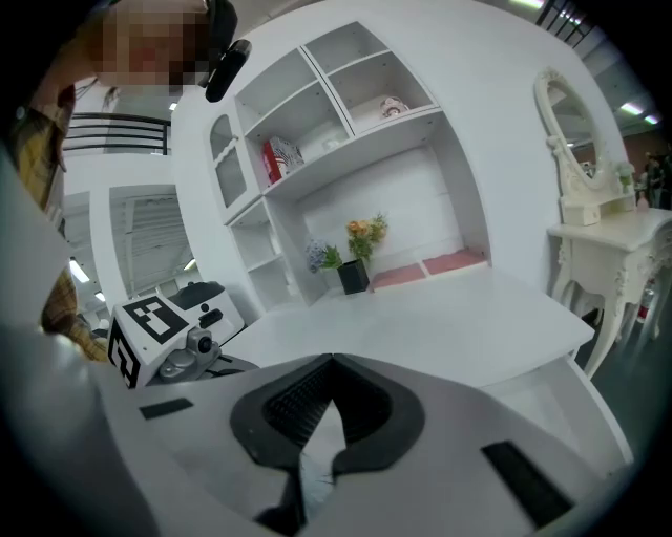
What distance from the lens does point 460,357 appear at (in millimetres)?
184

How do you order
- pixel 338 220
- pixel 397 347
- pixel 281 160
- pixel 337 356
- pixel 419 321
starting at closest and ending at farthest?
pixel 337 356 → pixel 397 347 → pixel 419 321 → pixel 281 160 → pixel 338 220

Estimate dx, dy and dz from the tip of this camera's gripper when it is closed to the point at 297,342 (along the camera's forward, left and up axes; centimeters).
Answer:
(29.9, 9.7, -13.7)

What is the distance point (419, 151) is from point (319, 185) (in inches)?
18.06

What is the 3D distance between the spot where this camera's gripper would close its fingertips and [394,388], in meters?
0.056

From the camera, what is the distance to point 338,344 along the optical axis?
337 millimetres

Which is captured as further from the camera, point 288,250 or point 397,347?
point 288,250

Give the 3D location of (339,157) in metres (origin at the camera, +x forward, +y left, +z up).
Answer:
(0.479, -0.013, 0.399)

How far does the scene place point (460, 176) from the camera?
392 mm

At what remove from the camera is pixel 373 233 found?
1.791 ft

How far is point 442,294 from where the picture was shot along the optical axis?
0.364m

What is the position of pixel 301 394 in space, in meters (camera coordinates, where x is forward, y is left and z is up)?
(0.074, 0.019, -0.068)

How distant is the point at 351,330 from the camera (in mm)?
375

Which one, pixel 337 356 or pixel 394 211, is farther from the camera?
pixel 394 211

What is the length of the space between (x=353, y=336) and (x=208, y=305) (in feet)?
2.975

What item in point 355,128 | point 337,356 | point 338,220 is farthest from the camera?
point 338,220

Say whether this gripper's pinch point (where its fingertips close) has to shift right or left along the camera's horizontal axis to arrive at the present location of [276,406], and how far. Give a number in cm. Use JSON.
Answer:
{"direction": "left", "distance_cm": 2.0}

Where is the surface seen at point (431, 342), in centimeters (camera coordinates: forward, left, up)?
(23.9, -16.6, -12.1)

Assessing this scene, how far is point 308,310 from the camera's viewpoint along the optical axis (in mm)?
608

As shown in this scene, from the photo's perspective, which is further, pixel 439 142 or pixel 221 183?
pixel 221 183

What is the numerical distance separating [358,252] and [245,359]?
51.2cm

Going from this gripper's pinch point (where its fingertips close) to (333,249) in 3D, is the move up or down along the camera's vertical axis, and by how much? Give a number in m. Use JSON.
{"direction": "up", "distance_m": 0.138}

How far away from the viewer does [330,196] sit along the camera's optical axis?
708 mm

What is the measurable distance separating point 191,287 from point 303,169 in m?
0.885

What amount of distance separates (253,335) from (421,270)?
68.5cm

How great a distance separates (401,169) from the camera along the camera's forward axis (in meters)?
0.571

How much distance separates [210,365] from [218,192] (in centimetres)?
81.6
